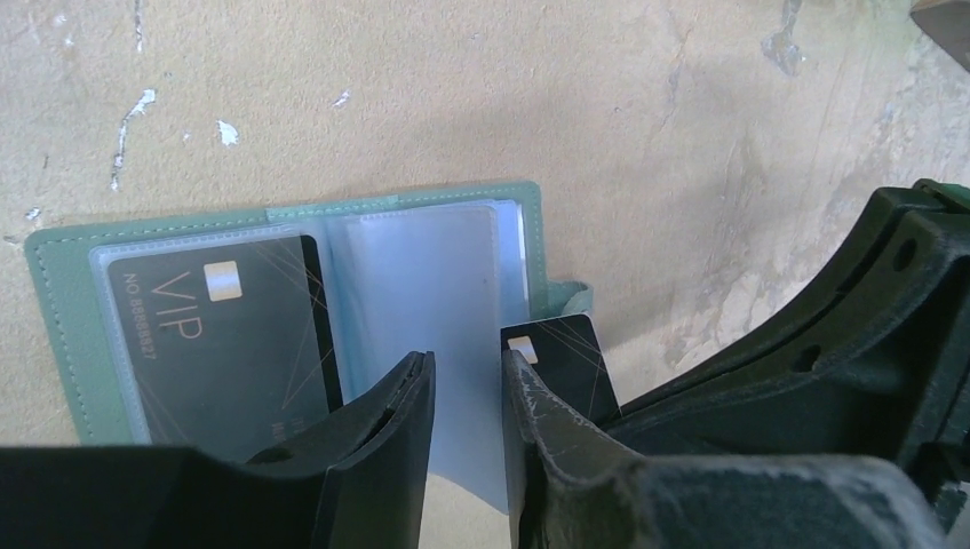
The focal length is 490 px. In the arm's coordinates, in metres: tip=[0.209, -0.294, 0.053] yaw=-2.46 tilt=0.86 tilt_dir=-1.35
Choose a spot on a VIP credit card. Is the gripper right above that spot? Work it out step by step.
VIP credit card: at (220, 305)
Going straight down, the gripper lands at: (430, 341)
Gap right in the picture ≈ -0.066 m
Gap up in the picture ≈ 0.017 m
Picture right, in the arm's axes = (cos(yaw), sin(yaw)) = (cos(-2.46), sin(-2.46)) = (-0.777, -0.630)
Picture up, in the arm's axes = (-sin(yaw), cos(yaw)) = (0.630, -0.777)
Move = gap right × picture right + gap up × picture up = -0.066 × (-0.777, -0.630) + 0.017 × (0.630, -0.777) = (0.062, 0.028) m
New position = tip + move = (0.209, -0.294) + (0.062, 0.028) = (0.271, -0.266) m
Distance to move = √(0.062² + 0.028²) = 0.068 m
Lined up (within 0.02 m)? 0.068 ≥ 0.02, so no
